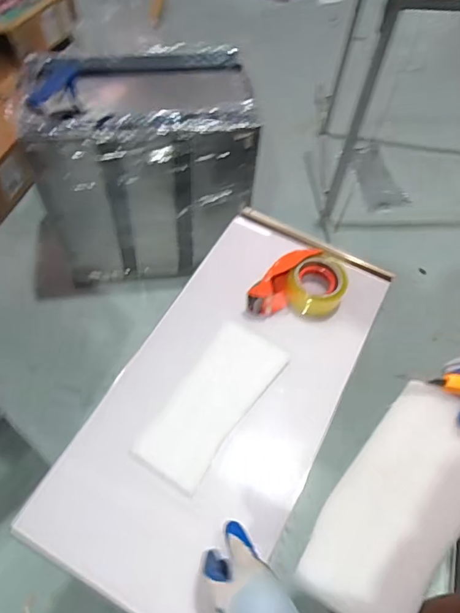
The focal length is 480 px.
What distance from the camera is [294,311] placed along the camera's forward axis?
2.882ft

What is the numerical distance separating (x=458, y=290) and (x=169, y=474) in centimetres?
132.2

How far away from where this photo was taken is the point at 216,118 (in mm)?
1144

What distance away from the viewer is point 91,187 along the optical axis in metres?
1.208

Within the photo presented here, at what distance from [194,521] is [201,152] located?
2.784 feet

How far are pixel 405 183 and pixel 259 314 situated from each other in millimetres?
1314

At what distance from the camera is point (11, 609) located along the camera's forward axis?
107.4 centimetres

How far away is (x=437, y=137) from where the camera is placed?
2.055 metres

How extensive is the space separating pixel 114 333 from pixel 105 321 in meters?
0.047

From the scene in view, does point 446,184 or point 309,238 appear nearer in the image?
point 309,238

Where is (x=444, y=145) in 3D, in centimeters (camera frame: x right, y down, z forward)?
(91.1, -68.2, 202.4)

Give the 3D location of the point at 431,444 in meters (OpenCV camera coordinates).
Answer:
(0.229, 0.157, 0.543)

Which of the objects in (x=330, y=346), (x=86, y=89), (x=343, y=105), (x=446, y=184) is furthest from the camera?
(x=343, y=105)

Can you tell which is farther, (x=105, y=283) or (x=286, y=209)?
(x=286, y=209)

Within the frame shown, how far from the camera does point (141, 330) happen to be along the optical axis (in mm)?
1482

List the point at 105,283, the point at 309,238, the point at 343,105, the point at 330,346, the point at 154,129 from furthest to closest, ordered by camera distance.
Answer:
the point at 343,105
the point at 105,283
the point at 154,129
the point at 309,238
the point at 330,346

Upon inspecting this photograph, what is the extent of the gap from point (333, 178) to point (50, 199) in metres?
1.093

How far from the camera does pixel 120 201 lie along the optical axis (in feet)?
4.159

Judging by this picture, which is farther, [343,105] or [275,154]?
[343,105]

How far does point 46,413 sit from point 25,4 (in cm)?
162.0

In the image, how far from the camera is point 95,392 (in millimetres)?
1367

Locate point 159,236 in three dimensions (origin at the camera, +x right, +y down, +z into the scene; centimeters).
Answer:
(-20.8, -20.6, 140.0)

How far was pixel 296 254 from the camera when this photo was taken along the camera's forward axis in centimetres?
87.3
